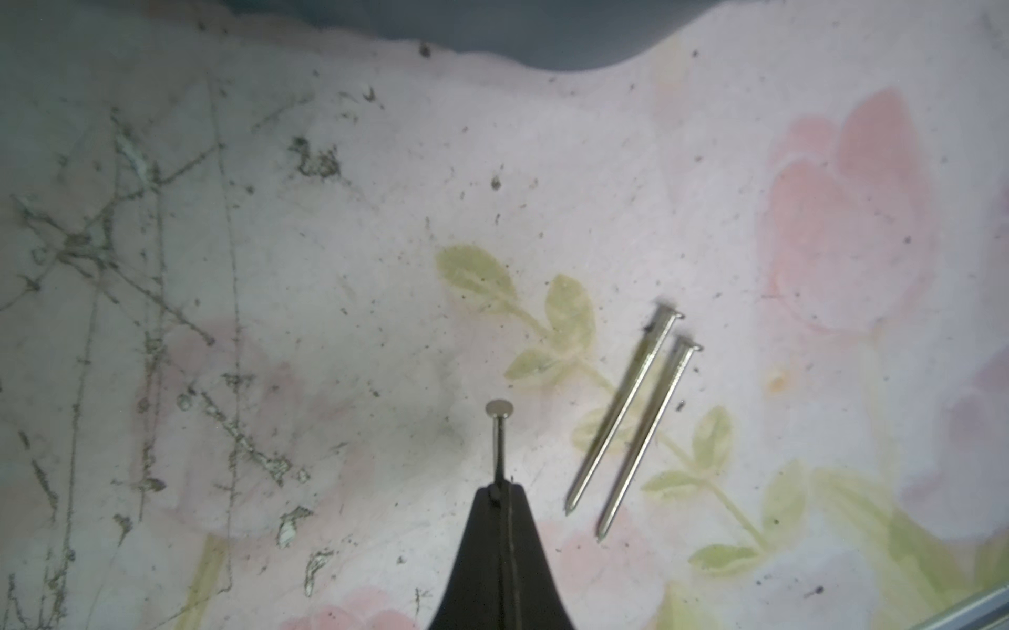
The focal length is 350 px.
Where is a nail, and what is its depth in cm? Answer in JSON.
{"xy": [685, 348], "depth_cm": 10.8}
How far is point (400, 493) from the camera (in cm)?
11.9
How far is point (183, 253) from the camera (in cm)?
9.7
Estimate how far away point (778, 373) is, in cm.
11.5
